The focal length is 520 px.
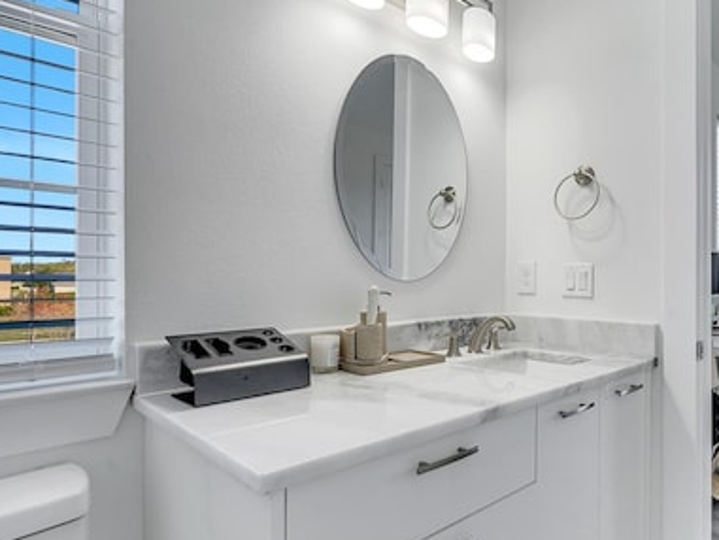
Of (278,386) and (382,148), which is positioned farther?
(382,148)

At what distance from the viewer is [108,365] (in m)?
1.18

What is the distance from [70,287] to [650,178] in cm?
161

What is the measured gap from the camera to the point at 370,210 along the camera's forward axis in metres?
1.58

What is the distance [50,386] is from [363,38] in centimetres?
119

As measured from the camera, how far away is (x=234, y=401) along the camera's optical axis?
3.68 feet

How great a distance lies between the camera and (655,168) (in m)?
1.56

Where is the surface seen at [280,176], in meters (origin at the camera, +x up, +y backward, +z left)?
(0.24, -1.39, 0.19)

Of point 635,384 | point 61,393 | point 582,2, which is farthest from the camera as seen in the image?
point 582,2

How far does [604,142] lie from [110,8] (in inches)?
57.1

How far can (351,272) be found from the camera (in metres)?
1.54

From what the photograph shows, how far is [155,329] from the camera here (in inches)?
47.4

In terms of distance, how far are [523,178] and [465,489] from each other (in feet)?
4.22

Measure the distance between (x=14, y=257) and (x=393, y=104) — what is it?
1.06m

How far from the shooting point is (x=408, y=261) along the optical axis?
1.68 meters

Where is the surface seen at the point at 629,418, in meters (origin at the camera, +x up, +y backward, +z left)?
(-0.44, -1.46, -0.80)

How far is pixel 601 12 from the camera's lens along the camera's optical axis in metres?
1.69

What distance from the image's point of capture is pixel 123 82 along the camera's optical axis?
3.82 feet

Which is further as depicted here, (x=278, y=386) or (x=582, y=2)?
(x=582, y=2)

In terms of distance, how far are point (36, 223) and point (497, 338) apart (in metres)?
1.40

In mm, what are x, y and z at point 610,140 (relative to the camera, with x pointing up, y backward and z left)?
(437, -1671, -851)

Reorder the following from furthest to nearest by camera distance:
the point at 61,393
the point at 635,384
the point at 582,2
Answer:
the point at 582,2
the point at 635,384
the point at 61,393

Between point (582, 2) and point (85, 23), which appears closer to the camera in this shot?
point (85, 23)
